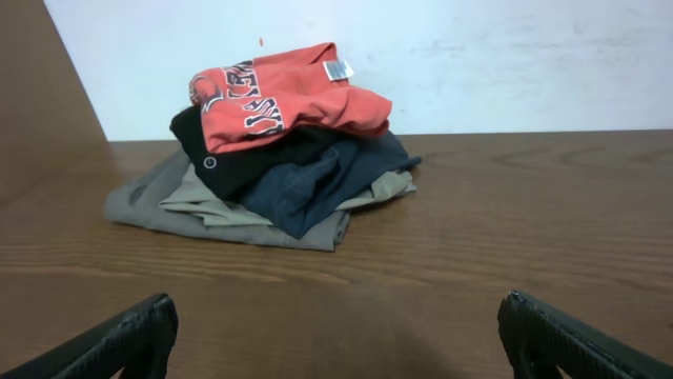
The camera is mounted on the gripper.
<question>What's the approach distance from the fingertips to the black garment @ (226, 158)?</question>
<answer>That'd be 10.4 in.</answer>
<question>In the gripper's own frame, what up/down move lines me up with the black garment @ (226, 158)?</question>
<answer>Move 2.2 in down.</answer>
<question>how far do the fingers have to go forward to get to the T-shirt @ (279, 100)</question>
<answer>Approx. 12.4 in.</answer>
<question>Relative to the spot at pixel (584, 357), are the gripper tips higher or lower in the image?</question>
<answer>In the image, the gripper tips appear higher than the spot at pixel (584, 357).</answer>
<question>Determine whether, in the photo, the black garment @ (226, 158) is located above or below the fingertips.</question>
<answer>The black garment @ (226, 158) appears above the fingertips in the photo.</answer>
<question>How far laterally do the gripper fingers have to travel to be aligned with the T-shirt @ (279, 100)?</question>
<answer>For the T-shirt @ (279, 100): 2.6 in left.</answer>
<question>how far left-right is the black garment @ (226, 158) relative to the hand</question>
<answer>Probably 4.6 in left.</answer>
